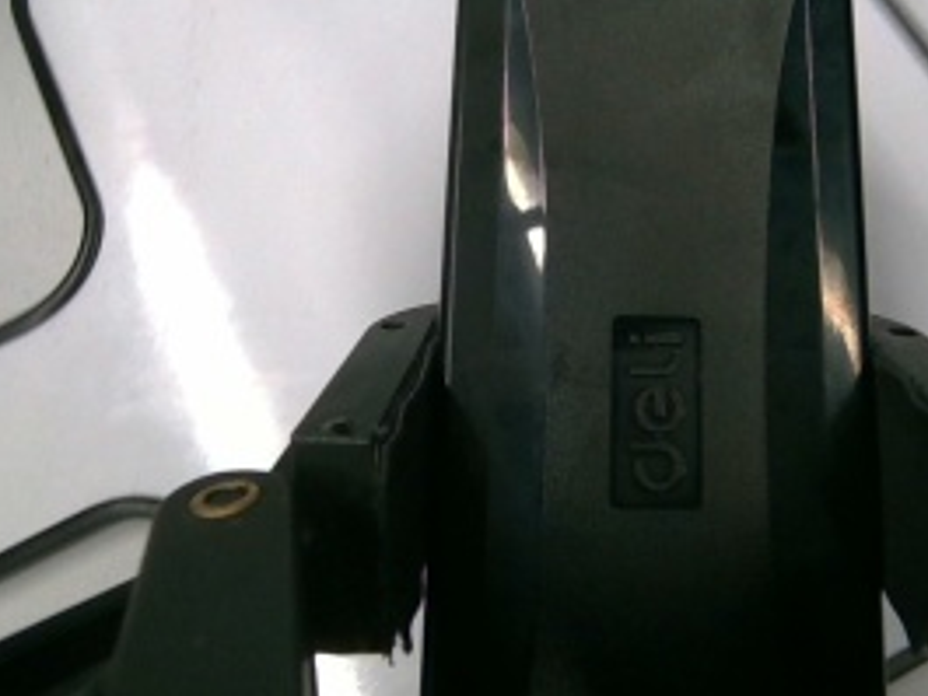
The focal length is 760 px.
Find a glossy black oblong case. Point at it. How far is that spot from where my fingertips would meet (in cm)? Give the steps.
Where the fingertips would meet: at (619, 348), depth ≈ 11.2 cm
Glossy black oblong case: at (656, 571), depth ≈ 7.2 cm
Ahead = object depth - fingertip depth = 7.2 - 11.2 = -4.0 cm
Right of the fingertips ≈ 0.0 cm
Down from the fingertips ≈ 1.9 cm
Total distance = √(ahead² + right² + down²) = √((-4.0)² + 0.0² + 1.9²) = 4.4 cm
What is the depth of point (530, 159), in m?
0.080
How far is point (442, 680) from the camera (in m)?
0.073
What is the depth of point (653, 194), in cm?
7.9
